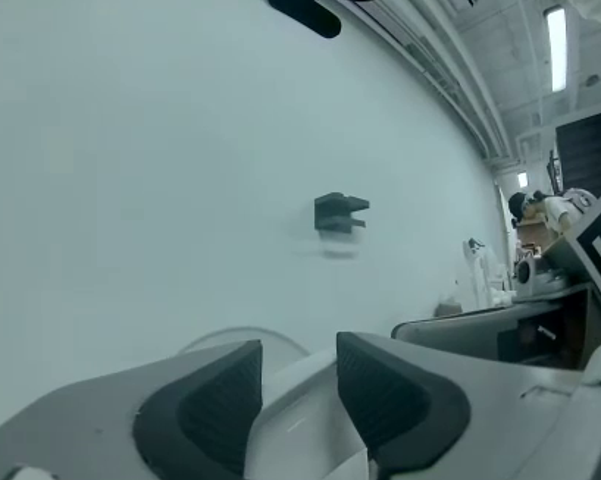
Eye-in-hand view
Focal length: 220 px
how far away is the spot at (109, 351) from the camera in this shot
33.9 cm
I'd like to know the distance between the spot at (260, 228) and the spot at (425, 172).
118.9 cm
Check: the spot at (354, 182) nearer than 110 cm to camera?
Yep
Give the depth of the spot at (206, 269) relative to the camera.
48.1 cm
